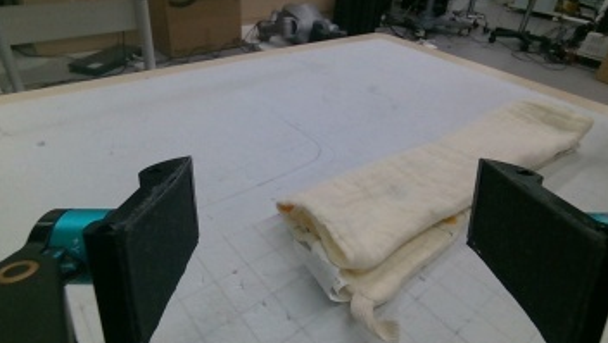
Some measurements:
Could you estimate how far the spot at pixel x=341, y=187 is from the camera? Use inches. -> About 9.5 in from the camera.
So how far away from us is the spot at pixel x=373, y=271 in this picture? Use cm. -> I'd estimate 20.2 cm.
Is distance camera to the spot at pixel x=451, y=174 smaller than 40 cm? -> yes
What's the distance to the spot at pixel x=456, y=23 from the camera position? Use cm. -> Roughly 349.7 cm from the viewpoint.
